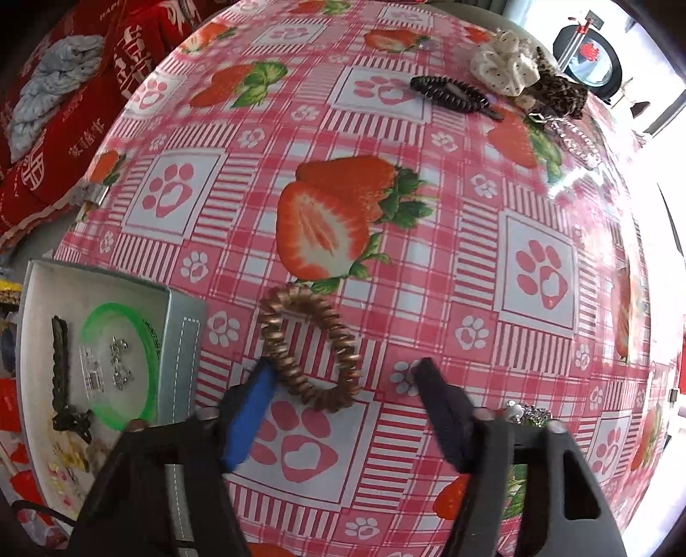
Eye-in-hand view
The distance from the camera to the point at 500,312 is 128 mm.
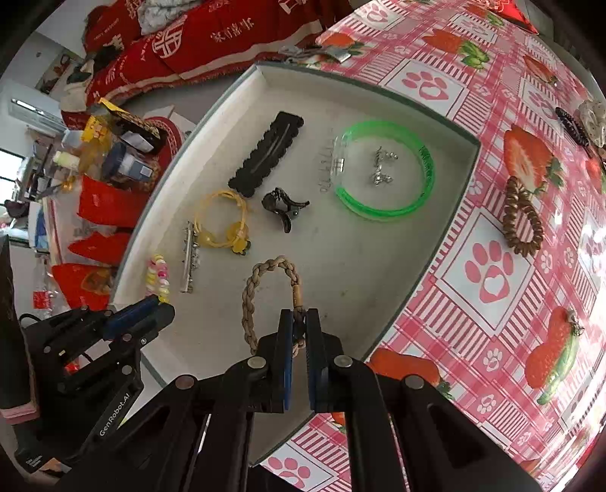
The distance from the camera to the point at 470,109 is 135 mm.
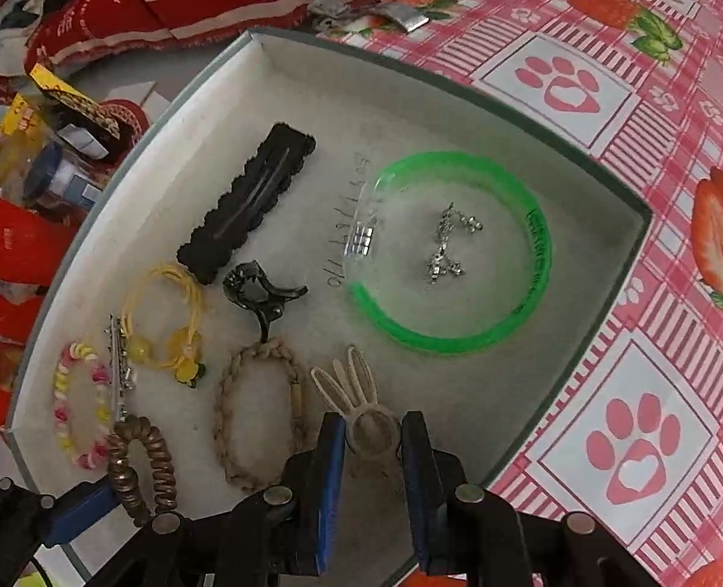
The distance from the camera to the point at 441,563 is 61 mm.
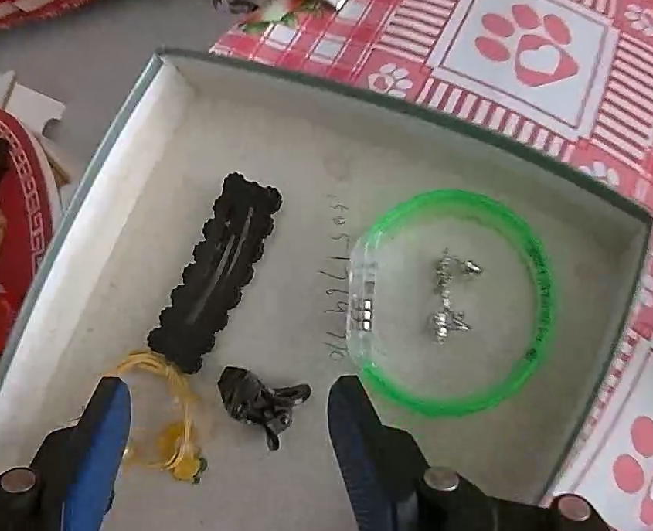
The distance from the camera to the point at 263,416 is 164 mm.
